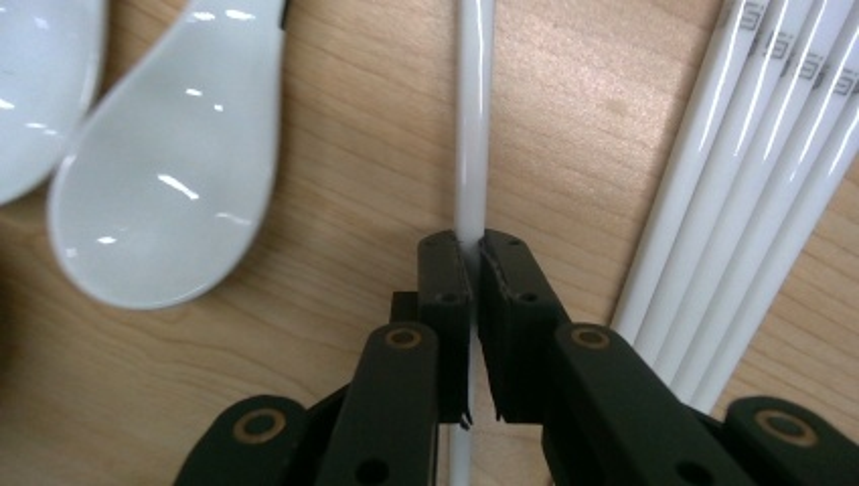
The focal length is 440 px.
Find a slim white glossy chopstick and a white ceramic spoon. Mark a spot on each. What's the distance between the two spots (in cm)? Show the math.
Slim white glossy chopstick: at (738, 23), depth ≈ 9.4 cm
White ceramic spoon: at (163, 187), depth ≈ 9.5 cm
Gap across the image ≈ 12.9 cm
Depth gap = 9.5 - 9.4 = 0.1 cm
Straight-line distance = sqrt(gap across the image^2 + depth gap^2) = sqrt(12.9^2 + 0.1^2) = 12.9 cm
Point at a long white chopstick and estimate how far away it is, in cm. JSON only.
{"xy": [714, 177], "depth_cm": 10.2}
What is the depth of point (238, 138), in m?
0.095
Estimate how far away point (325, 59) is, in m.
0.102
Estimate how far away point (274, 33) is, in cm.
9.0
